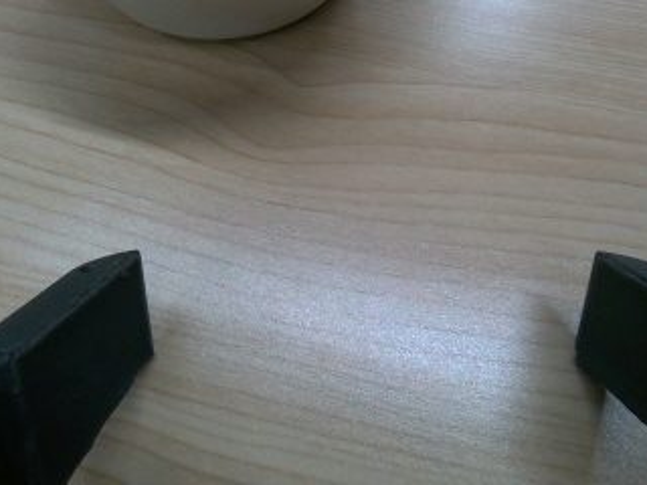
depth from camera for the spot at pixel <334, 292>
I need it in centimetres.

10.3

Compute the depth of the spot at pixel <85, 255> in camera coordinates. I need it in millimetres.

108

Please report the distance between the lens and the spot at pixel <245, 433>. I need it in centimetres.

9.0

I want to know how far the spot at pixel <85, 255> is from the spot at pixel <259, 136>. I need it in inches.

2.2

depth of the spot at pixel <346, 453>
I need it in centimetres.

8.8

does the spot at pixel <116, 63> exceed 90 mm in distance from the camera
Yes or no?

Yes

